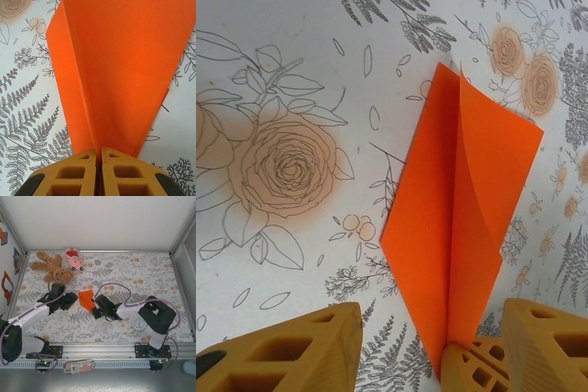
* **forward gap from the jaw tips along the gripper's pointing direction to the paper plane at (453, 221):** 9.5 cm.
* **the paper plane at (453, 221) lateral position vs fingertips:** Right by 1.4 cm.
